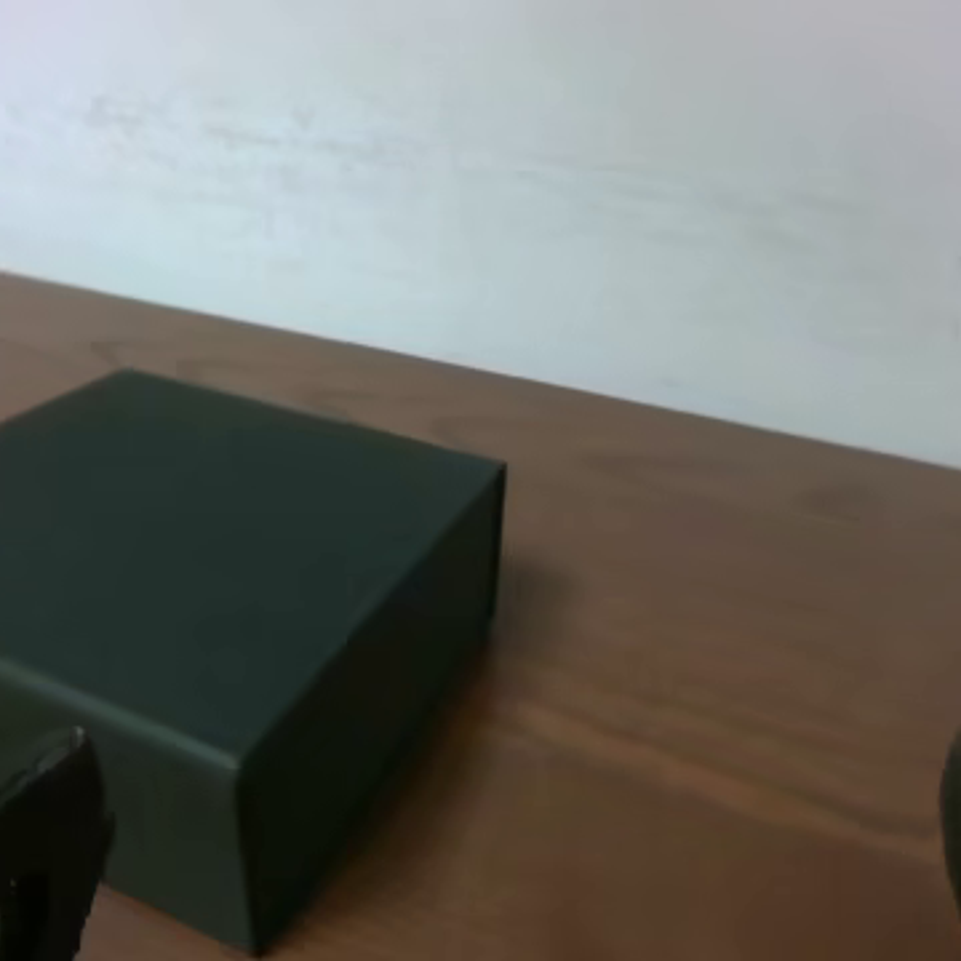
<question>From this vantage point, how far off is the box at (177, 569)?</question>
<answer>Somewhere near 28.1 cm.</answer>
<question>What's the sideways correction so the jaws line up with the box?</question>
<answer>Maybe 10.9 cm to the left.</answer>
